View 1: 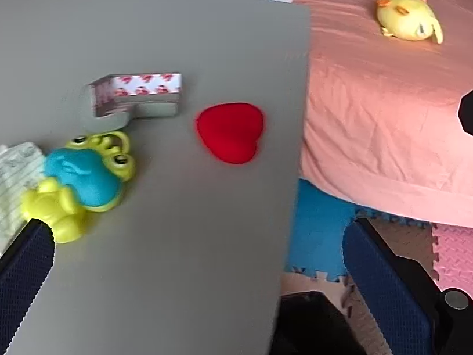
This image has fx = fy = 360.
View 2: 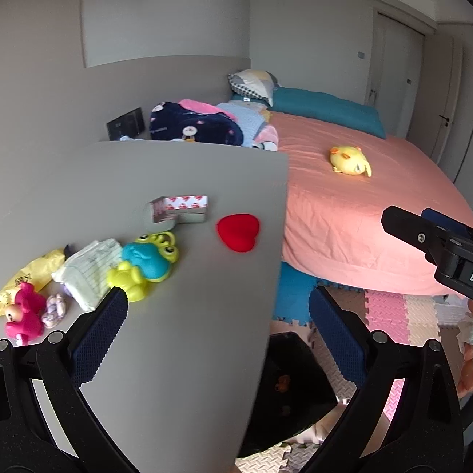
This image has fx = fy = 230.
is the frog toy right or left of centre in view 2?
left

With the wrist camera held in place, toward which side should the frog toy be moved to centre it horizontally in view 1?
right

